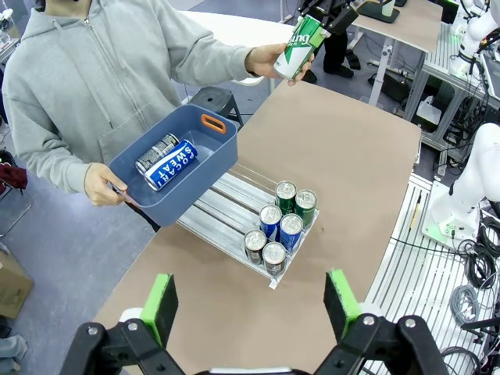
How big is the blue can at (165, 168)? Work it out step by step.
Real span ≈ 13.9 cm
Edges: (148, 184), (192, 146)
Span in the image = √((192 − 148)² + (184 − 146)²) = 58 px
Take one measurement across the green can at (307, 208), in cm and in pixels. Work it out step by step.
Real span ≈ 4.6 cm
Edges: (295, 208), (315, 208)
Span in the image = 315 − 295 = 20 px
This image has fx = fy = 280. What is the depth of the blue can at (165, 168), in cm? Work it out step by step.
Distance from the camera = focal length × real span / span in the image = 280 × 13.9 / 58 = 67.1 cm
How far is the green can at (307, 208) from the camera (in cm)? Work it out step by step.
Distance from the camera = focal length × real span / span in the image = 280 × 4.6 / 20 = 64.4 cm
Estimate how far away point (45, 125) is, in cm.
54.9
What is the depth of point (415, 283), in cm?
77.1
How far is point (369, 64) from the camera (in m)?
2.62
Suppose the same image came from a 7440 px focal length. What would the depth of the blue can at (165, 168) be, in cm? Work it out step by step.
Distance from the camera = focal length × real span / span in the image = 7440 × 13.9 / 58 = 1783.0 cm
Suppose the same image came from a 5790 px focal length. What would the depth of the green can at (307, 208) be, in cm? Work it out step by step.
Distance from the camera = focal length × real span / span in the image = 5790 × 4.6 / 20 = 1331.7 cm
